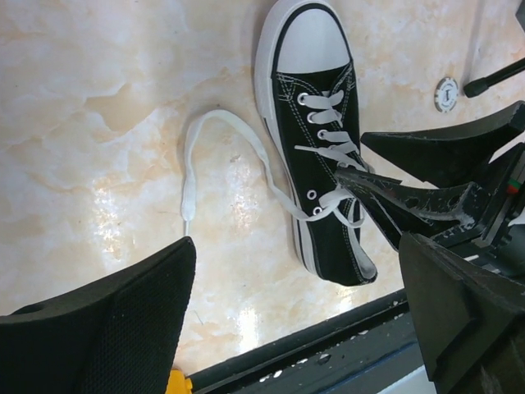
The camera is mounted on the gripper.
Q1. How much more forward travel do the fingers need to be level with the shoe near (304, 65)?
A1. around 0.162m

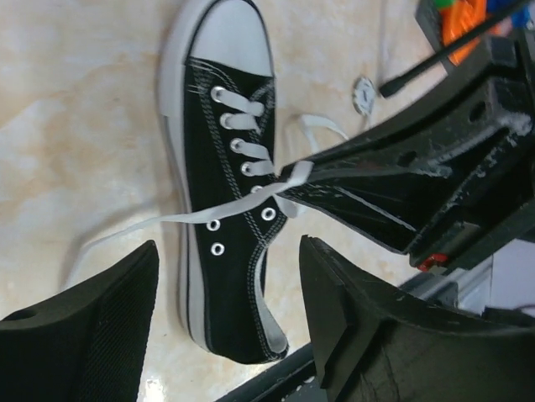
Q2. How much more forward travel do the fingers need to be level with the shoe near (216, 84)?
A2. around 0.116m

